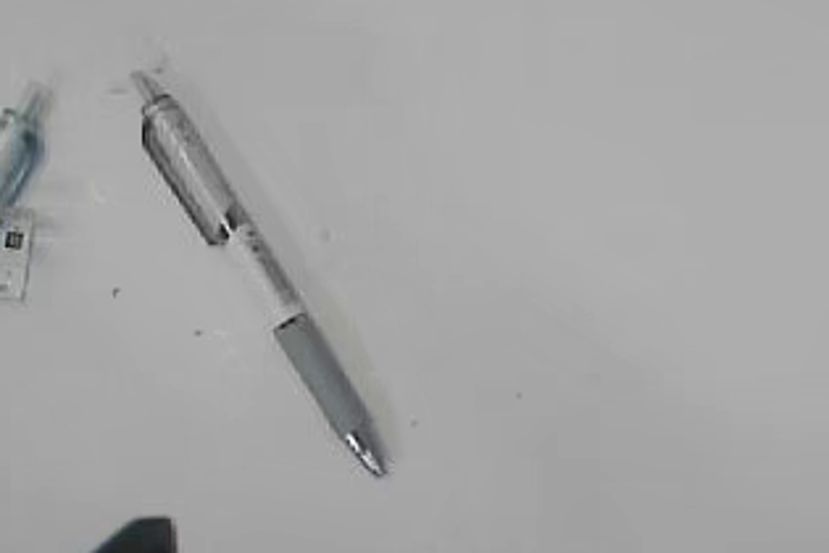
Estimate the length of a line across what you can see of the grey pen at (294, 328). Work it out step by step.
Physical size: about 14.7 cm
Edge pixels: (137, 88), (386, 469)
Apparent size = sqrt((386 - 137)^2 + (469 - 88)^2) = 455 px
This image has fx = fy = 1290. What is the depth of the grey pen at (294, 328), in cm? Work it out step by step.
Depth = focal length * physical size / apparent size = 1290 * 14.7 / 455 = 41.7 cm
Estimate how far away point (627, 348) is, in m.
0.405
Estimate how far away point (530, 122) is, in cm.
41.5
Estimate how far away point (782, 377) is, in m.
0.403
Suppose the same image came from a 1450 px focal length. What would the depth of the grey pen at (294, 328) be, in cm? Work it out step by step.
Depth = focal length * physical size / apparent size = 1450 * 14.7 / 455 = 46.8 cm
